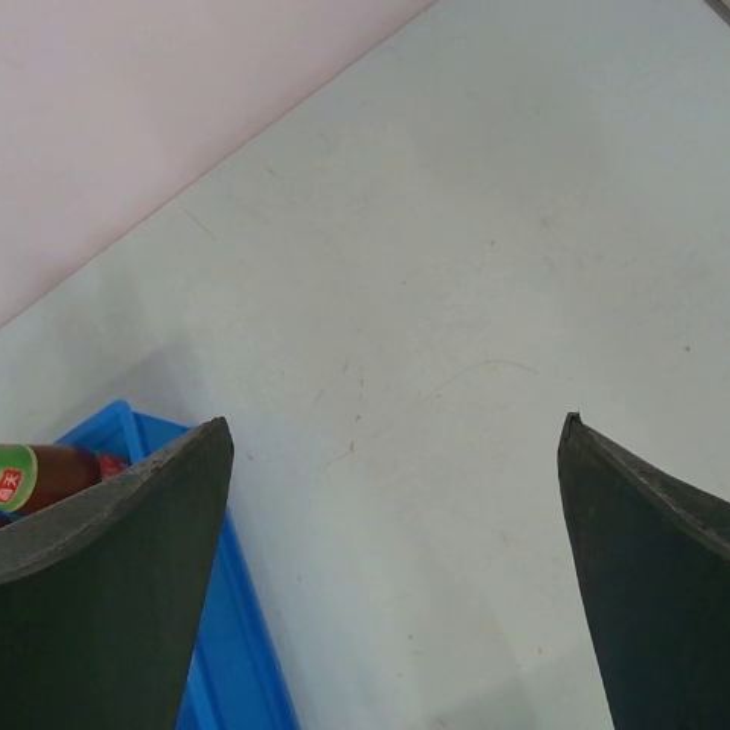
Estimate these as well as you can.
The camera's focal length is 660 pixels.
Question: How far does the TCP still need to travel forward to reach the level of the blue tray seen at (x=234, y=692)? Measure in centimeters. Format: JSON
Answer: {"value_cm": 1.4}

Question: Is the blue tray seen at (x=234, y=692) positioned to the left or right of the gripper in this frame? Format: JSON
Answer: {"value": "left"}

